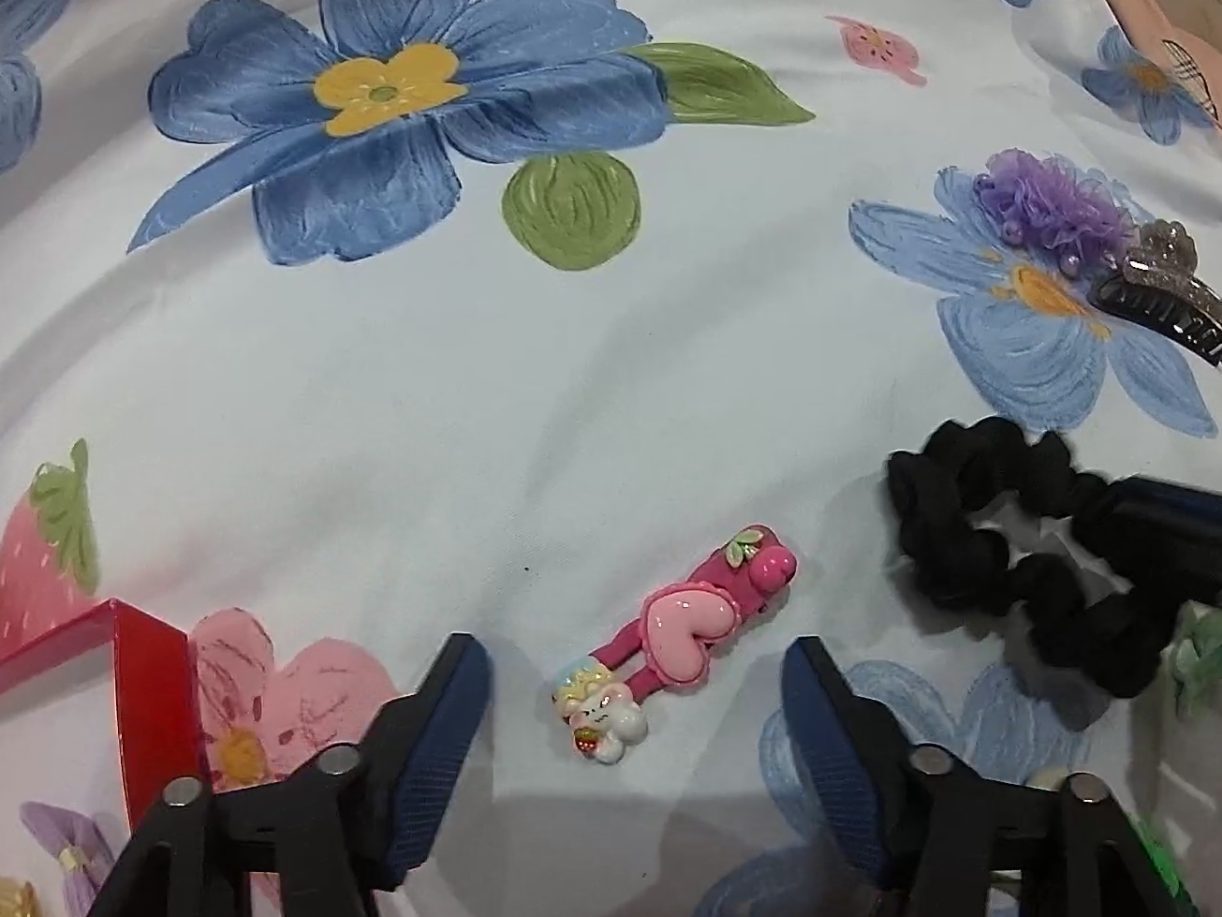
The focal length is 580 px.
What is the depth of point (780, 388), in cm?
14.6
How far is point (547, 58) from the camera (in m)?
0.231
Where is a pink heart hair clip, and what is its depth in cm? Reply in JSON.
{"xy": [684, 620], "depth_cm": 11.1}
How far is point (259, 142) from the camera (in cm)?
19.7
